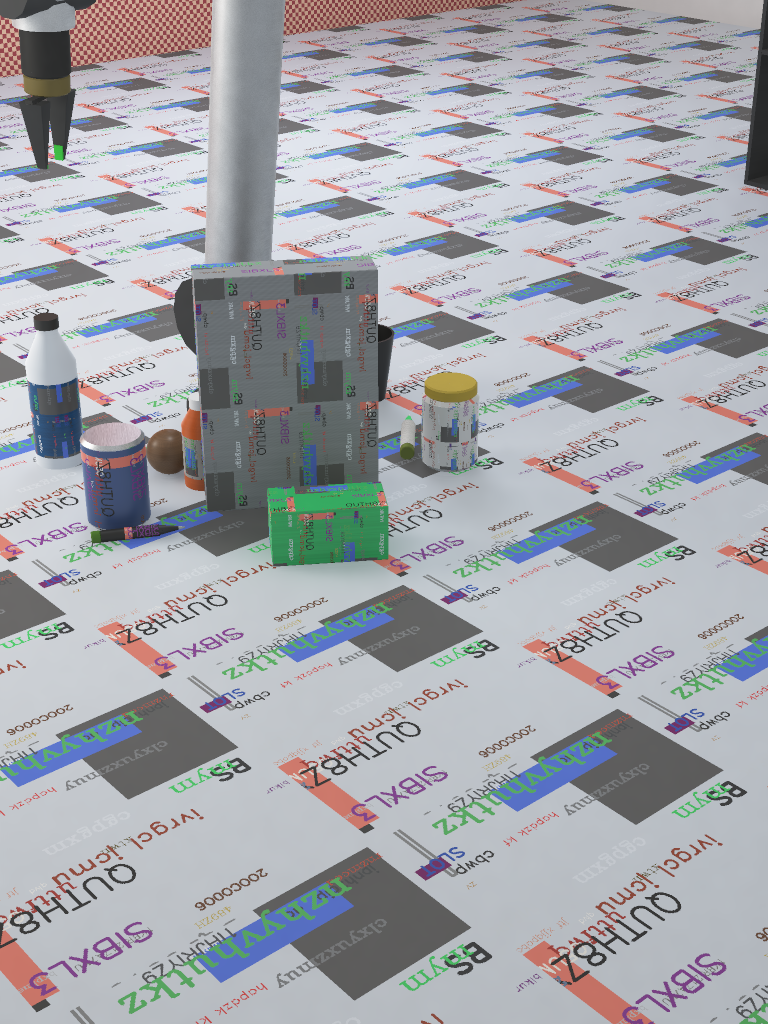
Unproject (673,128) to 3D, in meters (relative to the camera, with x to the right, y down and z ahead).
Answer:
(0.672, -0.891, 3.552)

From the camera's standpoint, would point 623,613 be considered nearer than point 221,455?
Yes

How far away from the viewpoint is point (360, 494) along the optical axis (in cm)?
171.5

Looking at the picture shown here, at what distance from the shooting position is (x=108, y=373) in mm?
2214

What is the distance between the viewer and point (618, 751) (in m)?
1.398

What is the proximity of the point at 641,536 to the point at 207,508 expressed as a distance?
51.2 centimetres

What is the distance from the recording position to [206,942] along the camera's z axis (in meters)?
1.179

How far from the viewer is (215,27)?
1.776m

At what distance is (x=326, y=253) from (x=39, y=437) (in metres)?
0.940

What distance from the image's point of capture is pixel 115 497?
175.4 cm

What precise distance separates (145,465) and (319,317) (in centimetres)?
26.5

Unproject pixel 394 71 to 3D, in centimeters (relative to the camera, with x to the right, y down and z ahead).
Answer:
(2.8, -119.2, 413.8)

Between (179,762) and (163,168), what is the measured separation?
82.76 inches

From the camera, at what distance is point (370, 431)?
1.811 meters

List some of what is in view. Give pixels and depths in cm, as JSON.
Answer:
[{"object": "box", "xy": [327, 523], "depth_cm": 168.9}]

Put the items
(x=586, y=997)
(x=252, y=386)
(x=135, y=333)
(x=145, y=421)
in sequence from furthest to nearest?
(x=135, y=333), (x=145, y=421), (x=252, y=386), (x=586, y=997)

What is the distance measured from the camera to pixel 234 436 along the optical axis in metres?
1.784

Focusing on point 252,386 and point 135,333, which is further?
point 135,333
